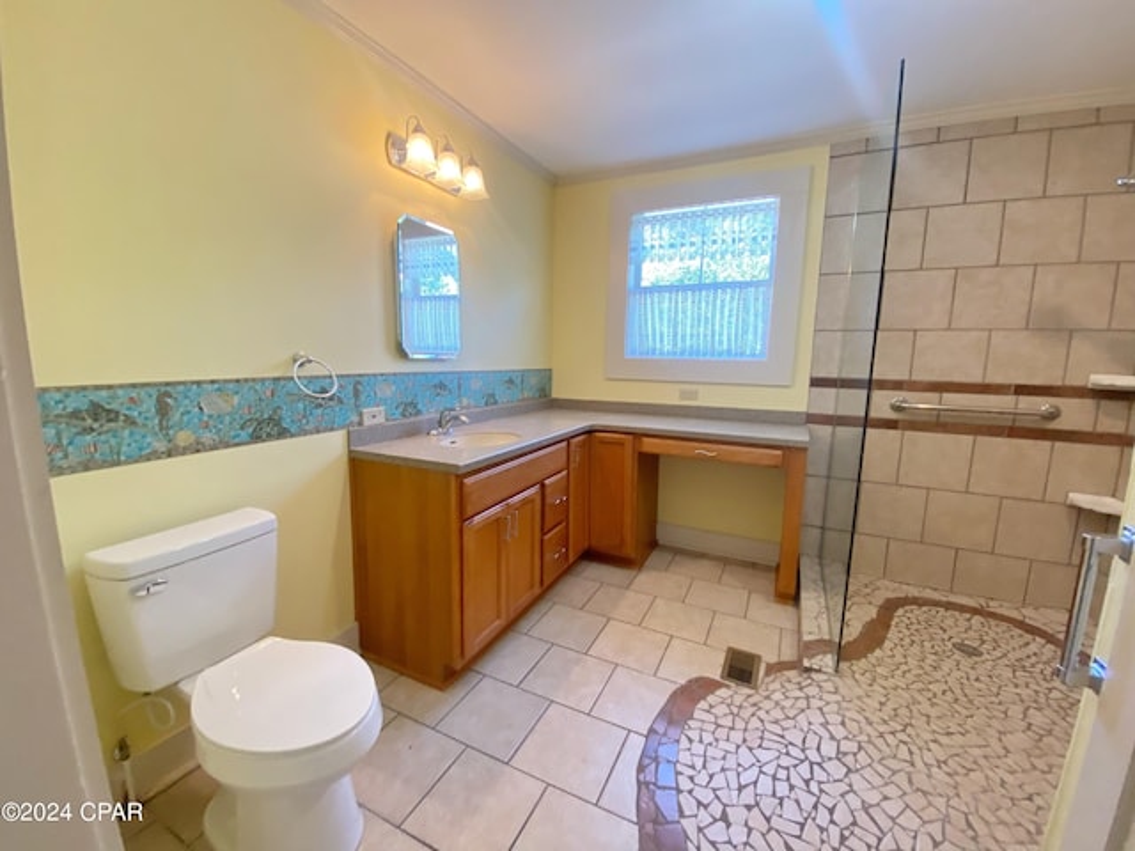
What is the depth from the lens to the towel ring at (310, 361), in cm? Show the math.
Opposite edges: (291, 376), (338, 376)
Actual size across the line of sight ≈ 16.3 cm
Apparent size = 338 - 291 = 47 px
Focal length ≈ 480 px
Distance = focal length × actual size / apparent size = 480 × 16.3 / 47 = 166.5 cm
